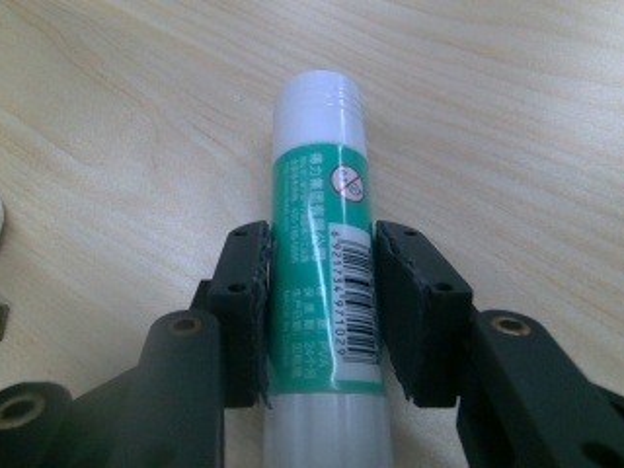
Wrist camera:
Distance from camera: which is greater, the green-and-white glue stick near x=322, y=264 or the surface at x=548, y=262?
The surface at x=548, y=262.

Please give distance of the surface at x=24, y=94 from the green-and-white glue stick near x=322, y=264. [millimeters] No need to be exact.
About 128mm.

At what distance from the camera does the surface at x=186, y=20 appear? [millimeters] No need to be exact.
About 162mm.

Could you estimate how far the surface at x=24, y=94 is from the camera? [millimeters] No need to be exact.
About 142mm.

